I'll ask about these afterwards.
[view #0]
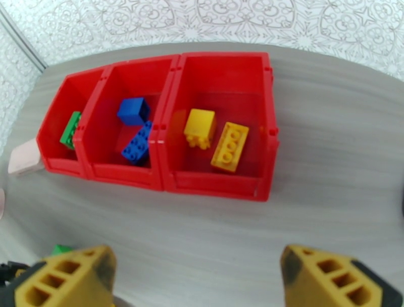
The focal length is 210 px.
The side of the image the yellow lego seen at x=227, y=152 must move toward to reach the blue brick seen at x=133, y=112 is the left.
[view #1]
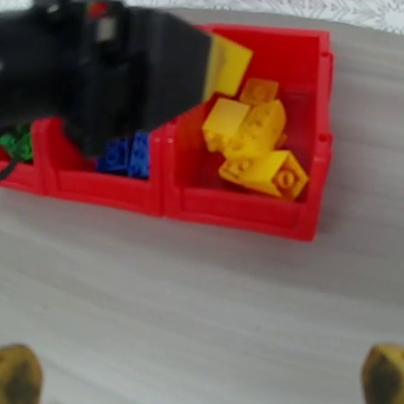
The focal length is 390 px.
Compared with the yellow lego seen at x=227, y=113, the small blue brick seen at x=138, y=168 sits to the left in the photo.
